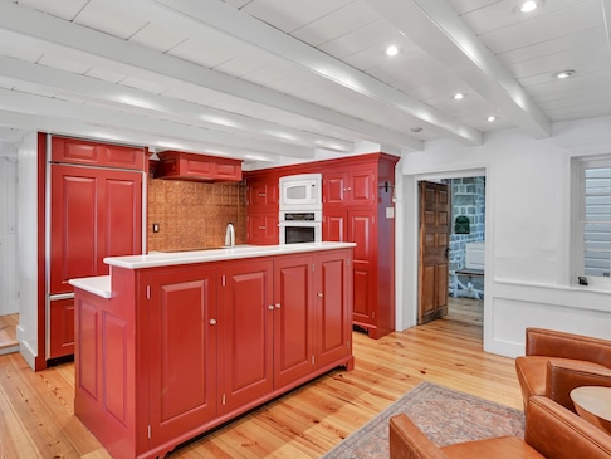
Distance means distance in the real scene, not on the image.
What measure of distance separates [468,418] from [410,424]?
5.50ft

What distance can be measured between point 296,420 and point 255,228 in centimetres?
360

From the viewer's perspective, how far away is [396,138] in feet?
13.9

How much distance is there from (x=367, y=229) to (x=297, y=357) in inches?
80.8

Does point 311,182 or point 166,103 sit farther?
point 311,182

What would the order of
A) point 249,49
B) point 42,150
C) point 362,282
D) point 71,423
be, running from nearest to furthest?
point 249,49 → point 71,423 → point 42,150 → point 362,282

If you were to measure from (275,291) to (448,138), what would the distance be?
287 centimetres

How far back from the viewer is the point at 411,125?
147 inches

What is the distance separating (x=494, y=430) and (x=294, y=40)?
2776 millimetres

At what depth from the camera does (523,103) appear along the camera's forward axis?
2.86 m

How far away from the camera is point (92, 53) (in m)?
1.75

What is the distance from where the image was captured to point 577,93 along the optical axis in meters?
3.00

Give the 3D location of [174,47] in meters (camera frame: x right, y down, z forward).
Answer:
(-0.70, -0.97, 1.97)

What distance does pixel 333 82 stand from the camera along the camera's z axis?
2.19m

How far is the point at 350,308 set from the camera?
3715 mm

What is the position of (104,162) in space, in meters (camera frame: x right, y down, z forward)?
(-2.07, -0.69, 3.78)

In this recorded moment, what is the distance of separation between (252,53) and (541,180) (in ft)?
11.2

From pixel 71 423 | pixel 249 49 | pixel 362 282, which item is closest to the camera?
pixel 249 49

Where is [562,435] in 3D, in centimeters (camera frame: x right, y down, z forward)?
(102, 82, 164)

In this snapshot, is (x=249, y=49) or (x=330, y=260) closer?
(x=249, y=49)

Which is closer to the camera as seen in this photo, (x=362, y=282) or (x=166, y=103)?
(x=166, y=103)

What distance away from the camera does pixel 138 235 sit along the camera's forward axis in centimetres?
407

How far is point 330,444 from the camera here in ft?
8.15
